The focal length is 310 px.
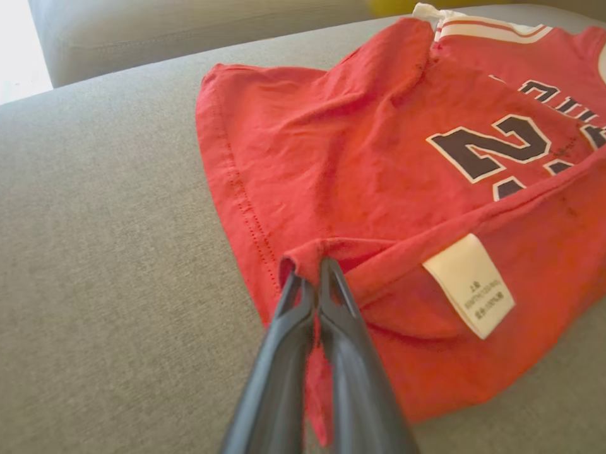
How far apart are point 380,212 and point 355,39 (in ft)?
0.759

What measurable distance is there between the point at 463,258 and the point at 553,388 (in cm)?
7.7

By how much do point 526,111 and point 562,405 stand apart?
7.23 inches

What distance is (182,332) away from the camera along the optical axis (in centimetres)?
12.9

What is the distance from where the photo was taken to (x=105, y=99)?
0.239 metres

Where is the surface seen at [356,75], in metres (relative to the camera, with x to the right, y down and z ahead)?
(0.037, -0.104, 0.208)

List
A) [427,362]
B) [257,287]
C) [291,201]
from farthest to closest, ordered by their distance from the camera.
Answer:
[291,201]
[257,287]
[427,362]

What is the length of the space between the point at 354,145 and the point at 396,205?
0.155ft

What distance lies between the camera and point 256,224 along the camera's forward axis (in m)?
0.154

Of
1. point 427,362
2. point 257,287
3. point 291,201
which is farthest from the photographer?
point 291,201

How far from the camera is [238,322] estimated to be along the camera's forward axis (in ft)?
0.432

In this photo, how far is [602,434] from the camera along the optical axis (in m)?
0.118

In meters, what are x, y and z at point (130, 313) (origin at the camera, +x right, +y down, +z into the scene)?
(-0.073, 0.036, 0.133)

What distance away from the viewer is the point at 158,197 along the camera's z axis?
170 mm

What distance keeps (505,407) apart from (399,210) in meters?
0.095

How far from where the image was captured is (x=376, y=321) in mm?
117

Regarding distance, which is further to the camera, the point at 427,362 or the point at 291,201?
the point at 291,201

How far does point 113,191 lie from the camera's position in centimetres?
17.3

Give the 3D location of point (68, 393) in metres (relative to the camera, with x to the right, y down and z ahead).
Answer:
(-0.087, 0.062, 0.115)

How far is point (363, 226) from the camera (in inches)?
6.08

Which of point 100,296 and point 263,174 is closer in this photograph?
point 100,296

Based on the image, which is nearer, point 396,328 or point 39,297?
point 396,328

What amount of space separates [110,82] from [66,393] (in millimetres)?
245
